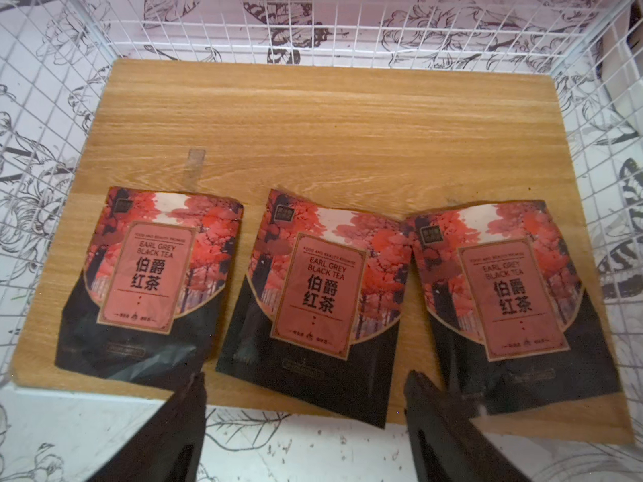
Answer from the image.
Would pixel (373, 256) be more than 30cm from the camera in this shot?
No
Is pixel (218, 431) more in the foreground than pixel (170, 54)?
Yes
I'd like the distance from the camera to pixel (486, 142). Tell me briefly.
Pixel (486, 142) sits about 16.7cm away.
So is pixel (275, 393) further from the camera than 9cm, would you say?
Yes
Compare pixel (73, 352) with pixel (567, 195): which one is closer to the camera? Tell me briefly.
Pixel (73, 352) sits closer.
